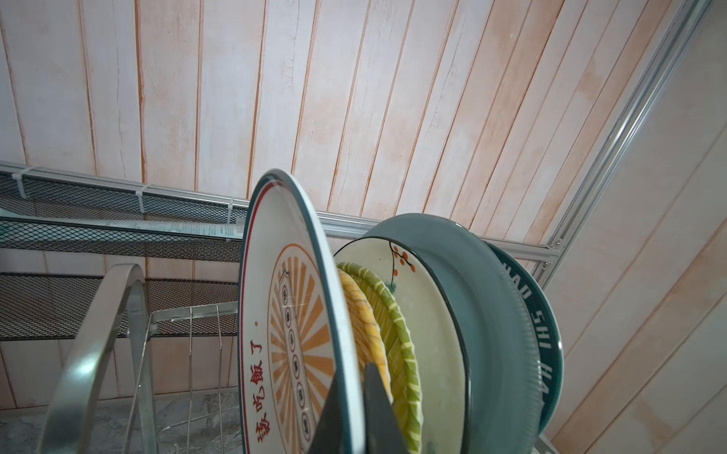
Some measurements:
**As seen in the photo, which lies farther from the camera: pixel (289, 81) or pixel (414, 154)?**
pixel (414, 154)

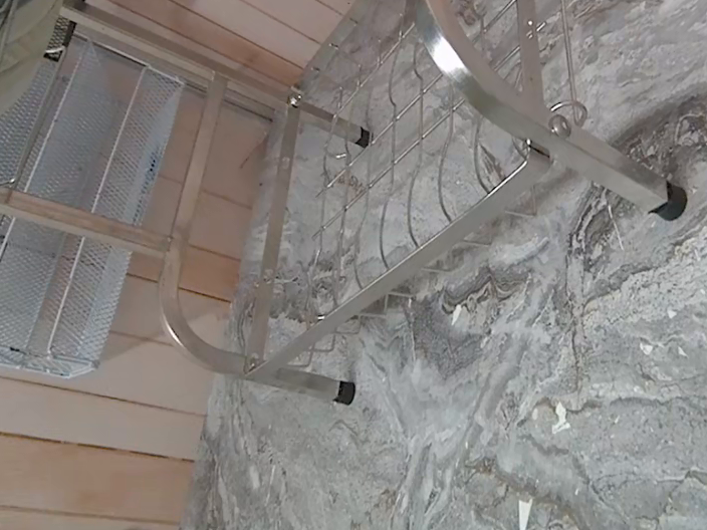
**As seen in the photo, which lies farther from the camera: pixel (9, 303) or pixel (679, 34)?**
pixel (9, 303)

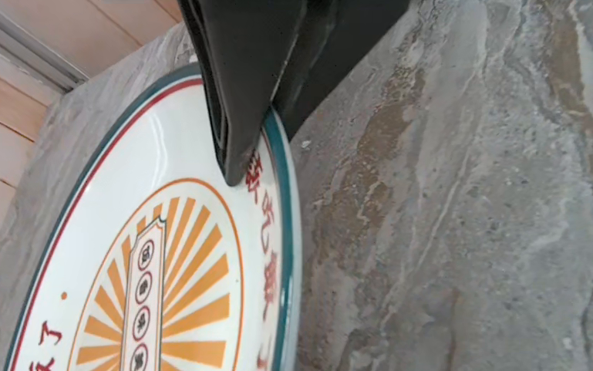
**As seen in the photo, which lies farther from the camera: pixel (227, 356) or pixel (102, 332)?**
pixel (102, 332)

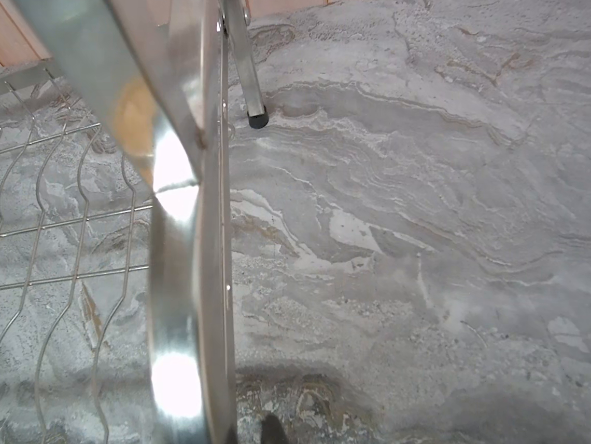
**As seen in the photo, which lies farther from the camera: pixel (552, 122) or pixel (36, 403)?**
pixel (552, 122)

